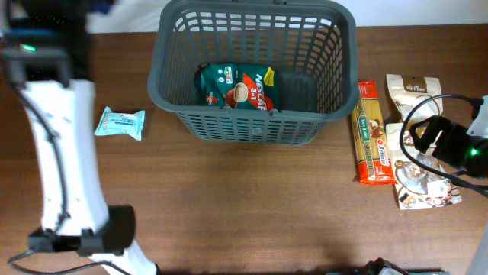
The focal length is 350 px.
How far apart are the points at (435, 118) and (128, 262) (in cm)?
55.8
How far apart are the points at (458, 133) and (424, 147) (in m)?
0.056
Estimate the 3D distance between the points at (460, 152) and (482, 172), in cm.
5.0
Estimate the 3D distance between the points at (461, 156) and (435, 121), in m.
0.069
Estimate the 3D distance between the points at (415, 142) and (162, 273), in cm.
55.9
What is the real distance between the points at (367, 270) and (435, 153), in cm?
28.7
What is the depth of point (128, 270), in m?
0.573
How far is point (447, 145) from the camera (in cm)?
57.1
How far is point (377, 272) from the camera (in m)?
0.695
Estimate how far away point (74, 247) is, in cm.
48.5
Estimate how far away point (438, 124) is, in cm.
58.2
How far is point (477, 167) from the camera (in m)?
0.527
